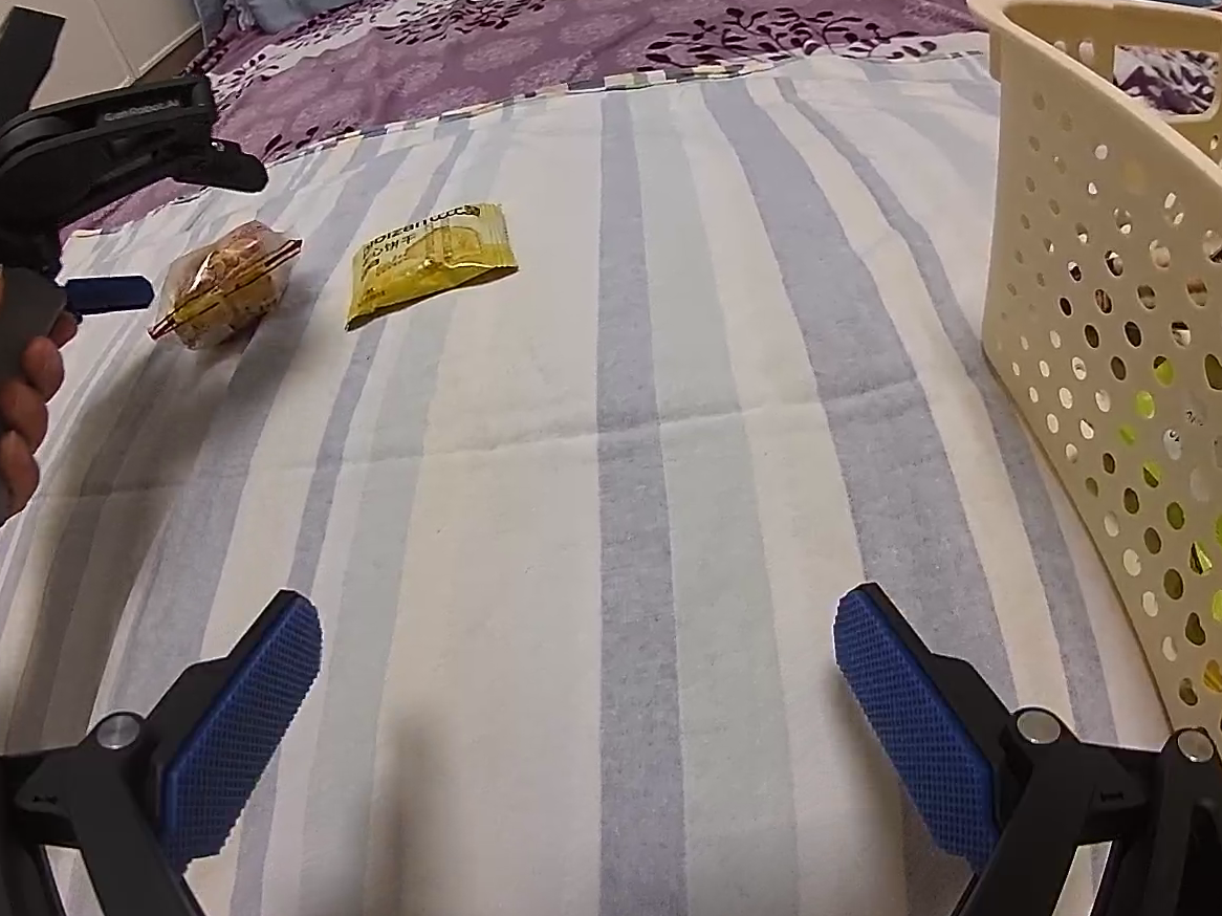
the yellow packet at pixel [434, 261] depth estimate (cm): 25.1
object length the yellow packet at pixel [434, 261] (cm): 7.1
